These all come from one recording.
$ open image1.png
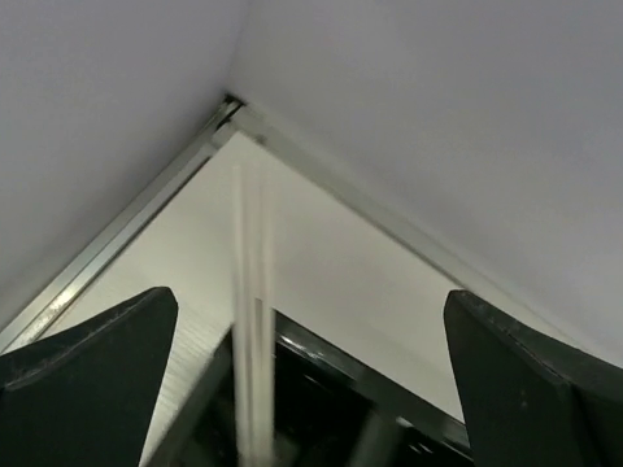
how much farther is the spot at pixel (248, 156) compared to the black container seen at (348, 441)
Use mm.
192 mm
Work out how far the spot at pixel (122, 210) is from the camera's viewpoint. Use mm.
421 mm
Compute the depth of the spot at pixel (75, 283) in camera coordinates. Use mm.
372 mm
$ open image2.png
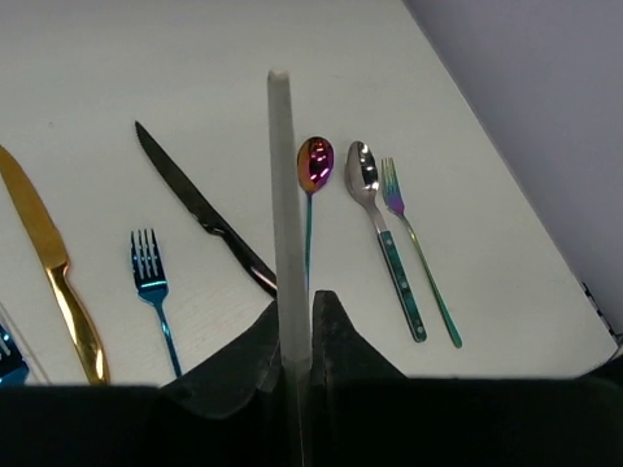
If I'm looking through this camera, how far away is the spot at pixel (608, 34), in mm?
556 mm
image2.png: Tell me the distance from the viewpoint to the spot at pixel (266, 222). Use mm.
468 mm
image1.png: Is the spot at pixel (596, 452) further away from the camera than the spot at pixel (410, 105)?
no
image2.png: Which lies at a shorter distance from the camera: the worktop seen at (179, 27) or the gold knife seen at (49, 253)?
the gold knife
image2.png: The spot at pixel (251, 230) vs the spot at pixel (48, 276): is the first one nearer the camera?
no
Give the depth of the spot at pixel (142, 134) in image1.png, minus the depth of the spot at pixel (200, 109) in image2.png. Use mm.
-88 mm
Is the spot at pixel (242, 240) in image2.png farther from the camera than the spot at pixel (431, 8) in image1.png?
yes
